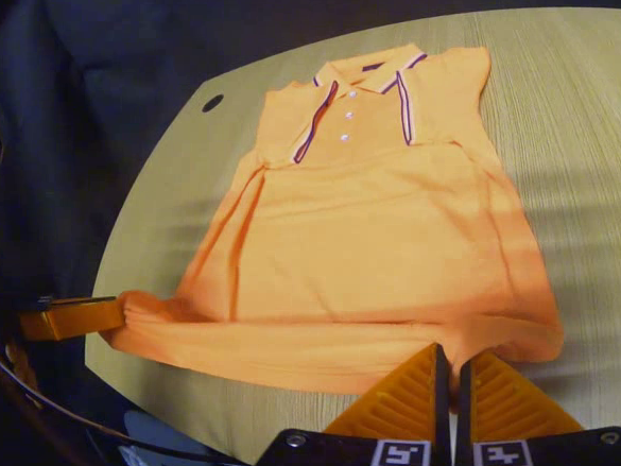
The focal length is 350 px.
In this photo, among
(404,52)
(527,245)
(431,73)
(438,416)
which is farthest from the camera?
(404,52)

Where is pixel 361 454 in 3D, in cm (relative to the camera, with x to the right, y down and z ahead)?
(0.6, 6.4, 7.0)

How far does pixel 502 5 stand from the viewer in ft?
1.305

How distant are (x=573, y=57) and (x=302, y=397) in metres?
0.519

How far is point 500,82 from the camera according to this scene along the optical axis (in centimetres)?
31.2

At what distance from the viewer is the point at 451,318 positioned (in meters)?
0.219

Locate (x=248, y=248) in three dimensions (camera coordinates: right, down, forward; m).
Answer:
(-0.065, 0.019, 0.354)

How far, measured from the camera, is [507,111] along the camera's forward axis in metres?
0.285

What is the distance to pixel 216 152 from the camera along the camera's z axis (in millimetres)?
508

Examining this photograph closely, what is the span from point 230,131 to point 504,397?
0.536 meters

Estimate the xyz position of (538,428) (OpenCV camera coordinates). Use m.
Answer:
(0.058, 0.069, 0.069)

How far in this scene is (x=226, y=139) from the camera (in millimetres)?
516

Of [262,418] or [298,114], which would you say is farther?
[298,114]

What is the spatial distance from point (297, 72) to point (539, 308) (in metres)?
0.549

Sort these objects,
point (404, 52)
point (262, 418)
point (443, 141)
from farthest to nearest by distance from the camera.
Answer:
point (404, 52) > point (443, 141) > point (262, 418)

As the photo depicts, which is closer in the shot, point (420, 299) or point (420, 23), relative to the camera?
point (420, 299)

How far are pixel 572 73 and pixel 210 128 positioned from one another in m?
0.566

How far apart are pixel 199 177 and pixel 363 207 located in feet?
0.969

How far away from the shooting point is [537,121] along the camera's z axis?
26.1 cm

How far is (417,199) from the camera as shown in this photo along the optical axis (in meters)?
0.280

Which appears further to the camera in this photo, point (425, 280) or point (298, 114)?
point (298, 114)

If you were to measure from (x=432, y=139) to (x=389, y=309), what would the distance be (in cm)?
18.7

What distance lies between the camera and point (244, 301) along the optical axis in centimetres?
32.4
